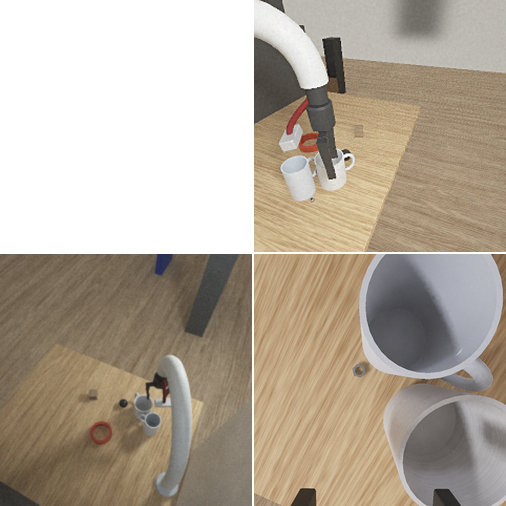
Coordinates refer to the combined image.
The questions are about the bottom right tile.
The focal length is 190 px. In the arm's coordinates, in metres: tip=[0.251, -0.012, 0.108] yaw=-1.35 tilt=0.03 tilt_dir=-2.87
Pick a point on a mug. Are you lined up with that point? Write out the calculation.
Mug: pixel (455, 446)
Going straight down, the gripper lands at: (369, 435)
Error right in the picture ≈ 0.090 m
Error up in the picture ≈ -0.003 m
Picture right, in the arm's axes = (cos(yaw), sin(yaw)) = (cos(-1.35), sin(-1.35)) = (0.219, -0.976)
Picture up, in the arm's axes = (-sin(yaw), cos(yaw)) = (0.976, 0.219)
Move = error right × picture right + error up × picture up = 0.090 × (0.219, -0.976) + (-0.003) × (0.976, 0.219) = (0.017, -0.088) m
Goal = tip + move = (0.251, -0.012) + (0.017, -0.088) = (0.268, -0.100) m
Length of the move = √(0.017² + (-0.088)²) = 0.090 m
Lined up (within 0.02 m)? 0.090 ≥ 0.02, so no
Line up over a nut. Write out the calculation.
Nut: pixel (354, 370)
Going straight down, the gripper lands at: (369, 435)
Error right in the picture ≈ -0.017 m
Error up in the picture ≈ 0.074 m
Picture right, in the arm's axes = (cos(yaw), sin(yaw)) = (cos(-1.35), sin(-1.35)) = (0.219, -0.976)
Picture up, in the arm's axes = (-sin(yaw), cos(yaw)) = (0.976, 0.219)
Move = error right × picture right + error up × picture up = -0.017 × (0.219, -0.976) + 0.074 × (0.976, 0.219) = (0.069, 0.033) m
Goal = tip + move = (0.251, -0.012) + (0.069, 0.033) = (0.320, 0.021) m
Length of the move = √(0.069² + 0.033²) = 0.076 m
Already lined up (within 0.02 m)? 0.076 ≥ 0.02, so no
